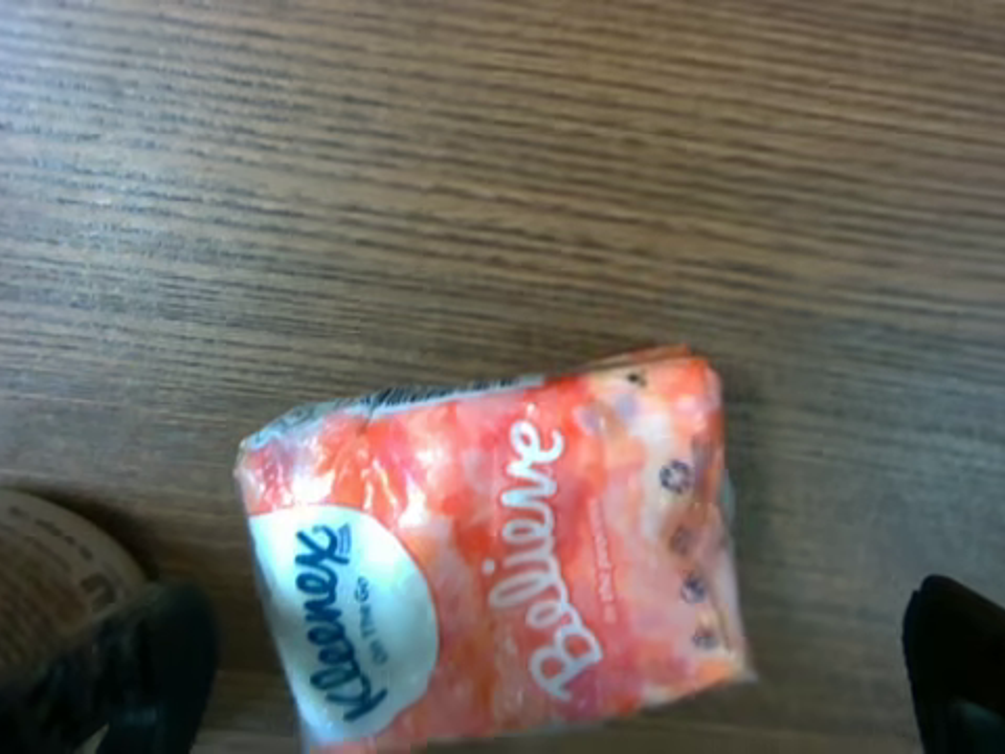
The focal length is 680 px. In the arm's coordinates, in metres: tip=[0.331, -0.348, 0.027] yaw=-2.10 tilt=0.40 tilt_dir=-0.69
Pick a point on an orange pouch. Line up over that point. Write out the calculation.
Orange pouch: pixel (493, 553)
Where the gripper would land: (554, 606)
Gap right in the picture ≈ -0.008 m
Gap up in the picture ≈ 0.008 m
Picture right, in the arm's axes = (cos(yaw), sin(yaw)) = (cos(-2.10), sin(-2.10)) = (-0.505, -0.863)
Picture up, in the arm's axes = (-sin(yaw), cos(yaw)) = (0.863, -0.505)
Move = gap right × picture right + gap up × picture up = -0.008 × (-0.505, -0.863) + 0.008 × (0.863, -0.505) = (0.011, 0.003) m
Target = tip + move = (0.331, -0.348) + (0.011, 0.003) = (0.342, -0.345) m
Distance to move = √(0.011² + 0.003²) = 0.011 m
Lined up before the move (within 0.02 m)? 0.011 < 0.02, so yes
